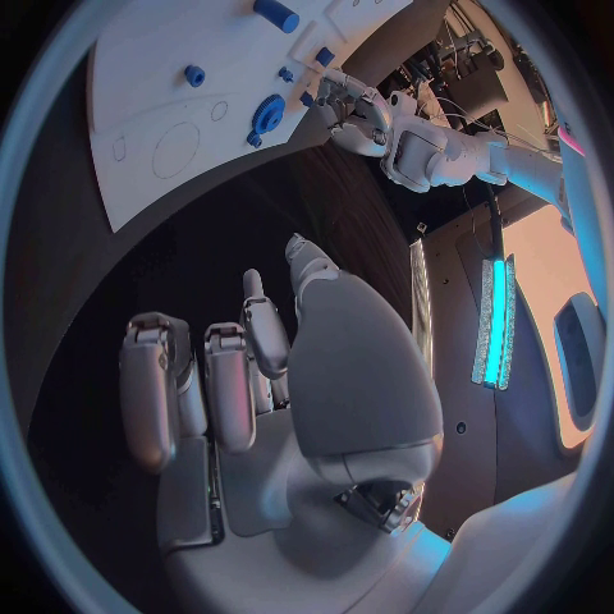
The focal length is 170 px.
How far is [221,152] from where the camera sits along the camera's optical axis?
21.0cm

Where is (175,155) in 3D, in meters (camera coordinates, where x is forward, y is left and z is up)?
(0.138, 0.147, 0.140)

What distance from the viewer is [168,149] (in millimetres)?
121

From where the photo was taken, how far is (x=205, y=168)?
0.205 metres

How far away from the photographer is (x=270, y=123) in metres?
0.214

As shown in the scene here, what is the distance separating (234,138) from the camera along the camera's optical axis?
20.7 centimetres

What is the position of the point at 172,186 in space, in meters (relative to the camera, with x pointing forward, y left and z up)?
(0.170, 0.175, 0.129)

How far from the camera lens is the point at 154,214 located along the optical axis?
0.604ft

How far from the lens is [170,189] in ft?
0.568

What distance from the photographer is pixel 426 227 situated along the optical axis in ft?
8.106

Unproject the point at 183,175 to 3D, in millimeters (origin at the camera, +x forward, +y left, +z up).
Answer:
(177, 163, 143)

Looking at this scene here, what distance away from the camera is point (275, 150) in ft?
1.286
